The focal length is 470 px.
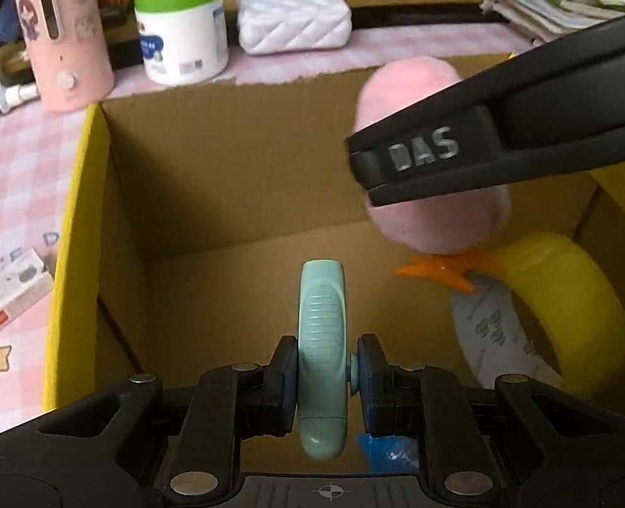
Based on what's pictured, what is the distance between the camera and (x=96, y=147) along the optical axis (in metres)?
0.197

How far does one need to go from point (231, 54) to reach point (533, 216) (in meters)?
0.408

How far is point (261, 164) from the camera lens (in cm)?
26.3

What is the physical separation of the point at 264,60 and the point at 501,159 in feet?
1.509

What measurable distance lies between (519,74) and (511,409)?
0.066 m

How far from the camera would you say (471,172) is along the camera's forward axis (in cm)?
10.3

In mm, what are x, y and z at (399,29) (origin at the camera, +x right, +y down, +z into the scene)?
(116, -304, 578)

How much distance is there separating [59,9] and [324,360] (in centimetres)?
42.6

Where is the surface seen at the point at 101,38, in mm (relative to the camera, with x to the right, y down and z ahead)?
(-227, -225, 425)

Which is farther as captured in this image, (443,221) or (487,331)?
(487,331)

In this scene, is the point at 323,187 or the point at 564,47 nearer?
the point at 564,47

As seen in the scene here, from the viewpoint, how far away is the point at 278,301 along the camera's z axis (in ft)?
0.916

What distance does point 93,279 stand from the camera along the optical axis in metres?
0.159

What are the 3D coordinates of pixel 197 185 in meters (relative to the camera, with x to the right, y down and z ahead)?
(-0.066, -0.039, 0.262)

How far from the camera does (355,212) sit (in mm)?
314

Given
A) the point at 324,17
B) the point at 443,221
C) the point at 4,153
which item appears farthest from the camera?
the point at 324,17

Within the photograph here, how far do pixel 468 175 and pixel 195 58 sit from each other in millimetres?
411

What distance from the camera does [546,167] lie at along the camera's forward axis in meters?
0.088

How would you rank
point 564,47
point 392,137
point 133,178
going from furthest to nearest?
point 133,178, point 392,137, point 564,47

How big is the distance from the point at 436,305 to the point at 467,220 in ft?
0.400

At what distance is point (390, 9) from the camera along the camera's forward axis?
0.609 m

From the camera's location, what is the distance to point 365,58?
50.8 centimetres

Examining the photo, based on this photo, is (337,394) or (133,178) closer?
(337,394)
